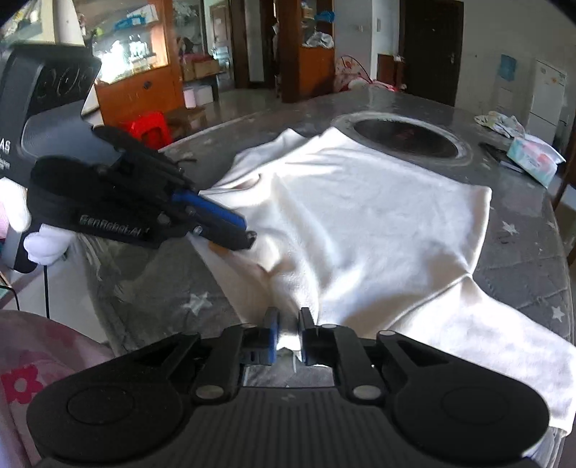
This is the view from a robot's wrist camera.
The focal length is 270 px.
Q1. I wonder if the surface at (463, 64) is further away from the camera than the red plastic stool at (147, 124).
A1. Yes

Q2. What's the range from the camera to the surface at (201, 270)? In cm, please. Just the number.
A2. 23.2

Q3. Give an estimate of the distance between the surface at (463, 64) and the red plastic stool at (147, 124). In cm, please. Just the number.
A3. 427.7

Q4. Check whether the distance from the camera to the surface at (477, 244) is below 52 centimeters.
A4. Yes

